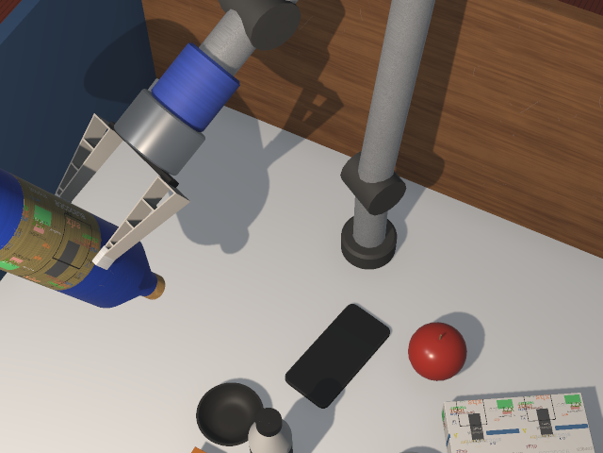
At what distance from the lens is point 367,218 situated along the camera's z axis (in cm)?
141.1

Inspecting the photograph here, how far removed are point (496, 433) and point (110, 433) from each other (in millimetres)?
485

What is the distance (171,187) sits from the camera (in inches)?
41.66

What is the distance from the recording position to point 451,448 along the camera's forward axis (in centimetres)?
131.2

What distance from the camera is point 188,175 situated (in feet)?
5.200

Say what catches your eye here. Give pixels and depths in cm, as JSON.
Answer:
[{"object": "bowl", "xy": [228, 413], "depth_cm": 137.4}, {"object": "phone", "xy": [337, 356], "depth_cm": 141.2}]

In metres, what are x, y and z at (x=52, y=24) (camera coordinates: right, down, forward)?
(-0.316, -0.256, 1.357)

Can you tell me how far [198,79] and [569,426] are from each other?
0.644 metres

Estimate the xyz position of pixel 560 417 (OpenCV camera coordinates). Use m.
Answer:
(0.322, 0.237, 1.333)

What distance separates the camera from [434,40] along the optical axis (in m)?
1.318

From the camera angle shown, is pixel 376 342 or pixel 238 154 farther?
pixel 238 154

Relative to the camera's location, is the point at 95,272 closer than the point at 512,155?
Yes

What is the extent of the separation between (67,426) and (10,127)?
1.269 ft

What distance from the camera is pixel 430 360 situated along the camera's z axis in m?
1.351

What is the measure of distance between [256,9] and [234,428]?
0.567 metres

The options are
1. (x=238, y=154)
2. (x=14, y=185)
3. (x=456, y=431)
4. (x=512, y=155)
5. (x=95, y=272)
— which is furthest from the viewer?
(x=238, y=154)

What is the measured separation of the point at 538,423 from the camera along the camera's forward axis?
52.31 inches

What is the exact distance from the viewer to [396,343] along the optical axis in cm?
143.1
